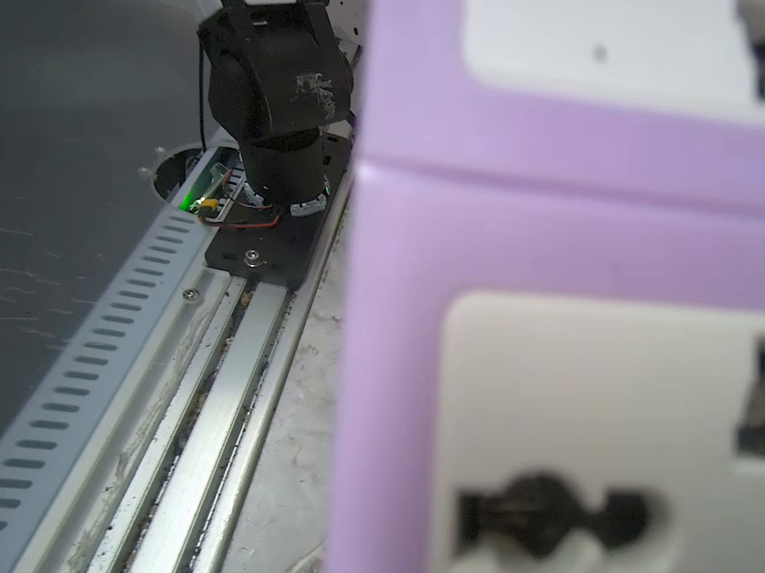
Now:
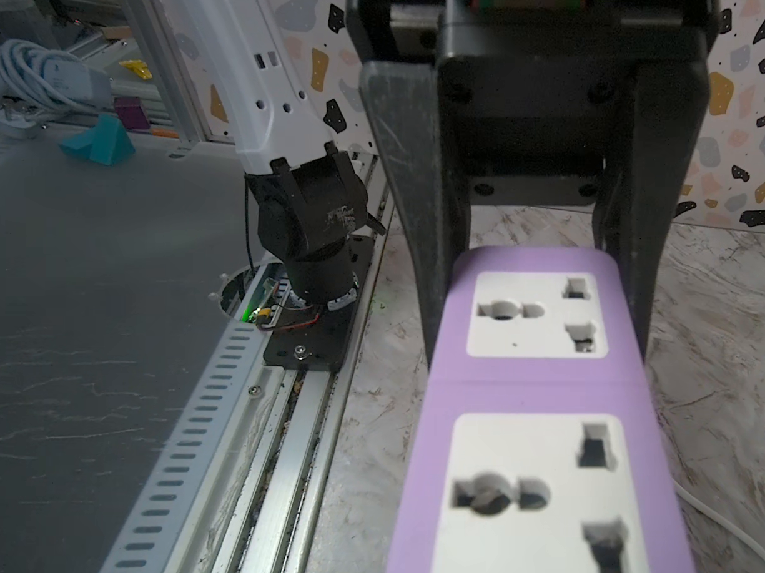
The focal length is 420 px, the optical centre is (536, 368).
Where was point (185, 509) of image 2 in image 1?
[90, 425]
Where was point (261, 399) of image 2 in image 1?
[199, 307]
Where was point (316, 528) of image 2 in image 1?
[257, 466]
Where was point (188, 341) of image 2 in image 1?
[107, 221]
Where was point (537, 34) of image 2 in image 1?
moved
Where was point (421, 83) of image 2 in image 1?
moved
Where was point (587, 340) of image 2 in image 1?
moved
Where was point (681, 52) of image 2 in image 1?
moved
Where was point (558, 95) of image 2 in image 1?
moved
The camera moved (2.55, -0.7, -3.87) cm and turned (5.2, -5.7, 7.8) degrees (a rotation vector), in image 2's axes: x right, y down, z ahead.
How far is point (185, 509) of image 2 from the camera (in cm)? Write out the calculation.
In image 1: (90, 425)
Lens distortion: small, but non-square pixels can throw off triangulation
Depth ~ 31.9 cm
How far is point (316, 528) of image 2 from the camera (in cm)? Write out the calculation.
In image 1: (257, 466)
Lens distortion: small, but non-square pixels can throw off triangulation
Depth ~ 32.8 cm
